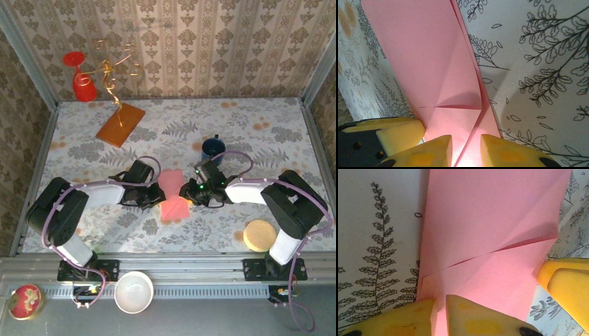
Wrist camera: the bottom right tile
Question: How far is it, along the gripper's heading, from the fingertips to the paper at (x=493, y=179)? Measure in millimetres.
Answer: 17

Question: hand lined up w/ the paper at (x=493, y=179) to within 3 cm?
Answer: No.

